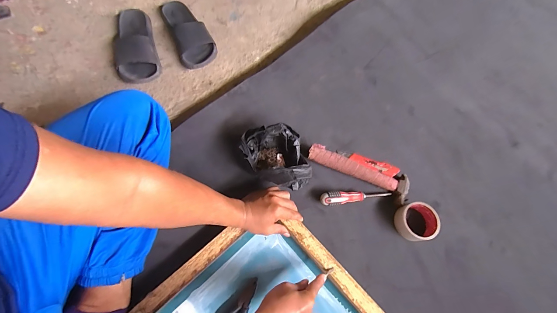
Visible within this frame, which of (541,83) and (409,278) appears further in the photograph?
(541,83)

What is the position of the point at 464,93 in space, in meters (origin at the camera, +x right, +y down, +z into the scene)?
(0.552, -0.187, 0.773)

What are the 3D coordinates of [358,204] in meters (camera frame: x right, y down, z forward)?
(0.198, 0.120, 0.643)

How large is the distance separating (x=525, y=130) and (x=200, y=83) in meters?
0.94

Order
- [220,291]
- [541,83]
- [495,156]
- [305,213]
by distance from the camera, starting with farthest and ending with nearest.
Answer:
[541,83] > [495,156] > [305,213] > [220,291]

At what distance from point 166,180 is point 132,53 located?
0.51 metres

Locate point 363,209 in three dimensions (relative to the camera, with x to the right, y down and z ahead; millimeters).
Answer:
(210, 130, 642)

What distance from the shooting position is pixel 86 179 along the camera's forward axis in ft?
0.92

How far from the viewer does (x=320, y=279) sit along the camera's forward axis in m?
0.52

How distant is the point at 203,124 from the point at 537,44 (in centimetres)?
108.5

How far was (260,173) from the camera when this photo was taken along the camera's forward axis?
566 mm

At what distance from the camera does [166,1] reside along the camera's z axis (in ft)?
2.80

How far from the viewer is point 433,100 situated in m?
0.75

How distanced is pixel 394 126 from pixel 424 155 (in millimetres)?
111

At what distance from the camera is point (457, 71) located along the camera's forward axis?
0.80 meters

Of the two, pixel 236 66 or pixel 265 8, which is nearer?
pixel 236 66

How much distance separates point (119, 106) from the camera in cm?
50.6

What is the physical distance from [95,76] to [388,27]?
2.888ft

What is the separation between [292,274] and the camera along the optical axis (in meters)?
0.57

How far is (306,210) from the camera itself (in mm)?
637

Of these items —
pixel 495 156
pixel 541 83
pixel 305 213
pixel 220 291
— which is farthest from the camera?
pixel 541 83

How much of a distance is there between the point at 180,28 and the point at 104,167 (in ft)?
2.02

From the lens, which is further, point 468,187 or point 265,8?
point 265,8
